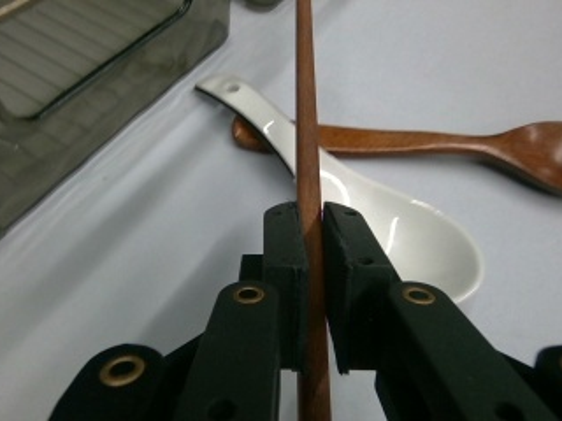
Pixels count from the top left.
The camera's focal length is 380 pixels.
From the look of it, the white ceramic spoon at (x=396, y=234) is 137 millimeters from the camera.
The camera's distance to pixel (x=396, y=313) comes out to 67 millimeters.
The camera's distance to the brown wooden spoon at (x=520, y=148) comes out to 166 millimeters.
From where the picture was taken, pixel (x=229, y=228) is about 138 millimeters away.
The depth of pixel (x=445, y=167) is 169 millimeters.
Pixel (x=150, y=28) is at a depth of 137 millimeters.
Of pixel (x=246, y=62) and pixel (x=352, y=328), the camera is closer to pixel (x=352, y=328).
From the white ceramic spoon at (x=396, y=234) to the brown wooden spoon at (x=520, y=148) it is 78 millimeters.
